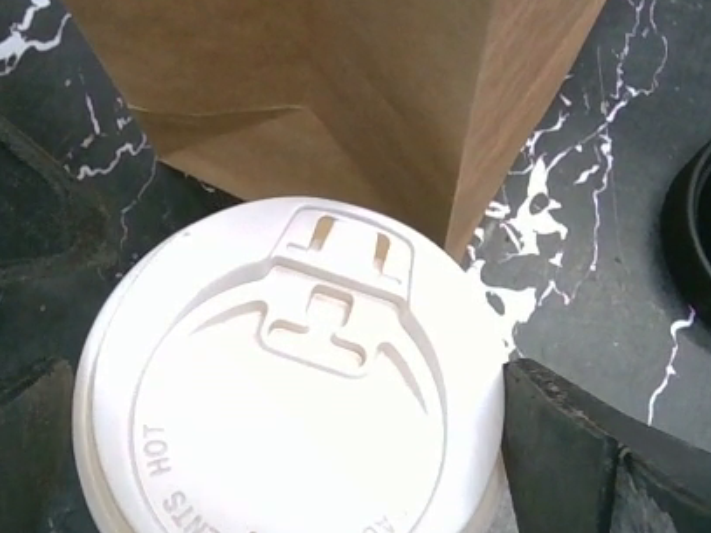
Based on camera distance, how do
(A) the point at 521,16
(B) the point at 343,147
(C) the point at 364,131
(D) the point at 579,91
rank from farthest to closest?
(D) the point at 579,91 > (B) the point at 343,147 > (C) the point at 364,131 > (A) the point at 521,16

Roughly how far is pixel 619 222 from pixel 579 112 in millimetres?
47

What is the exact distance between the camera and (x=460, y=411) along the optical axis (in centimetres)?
14.0

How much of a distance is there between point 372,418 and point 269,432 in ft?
0.063

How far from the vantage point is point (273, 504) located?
0.134 m

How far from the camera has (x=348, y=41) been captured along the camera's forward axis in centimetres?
17.0

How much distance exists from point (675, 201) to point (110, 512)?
0.748 ft

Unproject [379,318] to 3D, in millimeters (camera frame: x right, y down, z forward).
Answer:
(4, 10, 144)

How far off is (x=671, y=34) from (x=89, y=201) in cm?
26.0

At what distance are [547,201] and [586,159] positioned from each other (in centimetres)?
2.4

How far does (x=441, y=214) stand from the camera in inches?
7.84

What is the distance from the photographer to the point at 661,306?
27.8cm

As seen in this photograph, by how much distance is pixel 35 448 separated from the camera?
5.05 inches

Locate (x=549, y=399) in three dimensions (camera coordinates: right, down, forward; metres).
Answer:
(0.031, 0.021, 0.122)

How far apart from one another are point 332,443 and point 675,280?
189mm

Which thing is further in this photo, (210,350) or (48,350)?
(48,350)

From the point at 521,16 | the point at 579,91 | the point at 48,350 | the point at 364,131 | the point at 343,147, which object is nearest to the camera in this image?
the point at 521,16

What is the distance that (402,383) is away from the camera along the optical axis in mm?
141

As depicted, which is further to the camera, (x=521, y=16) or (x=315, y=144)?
(x=315, y=144)

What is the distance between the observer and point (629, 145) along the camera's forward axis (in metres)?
0.299

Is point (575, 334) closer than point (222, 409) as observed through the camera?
No

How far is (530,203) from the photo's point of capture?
289mm

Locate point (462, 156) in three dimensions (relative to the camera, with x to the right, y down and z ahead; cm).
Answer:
(2.2, -2.3, 15.8)
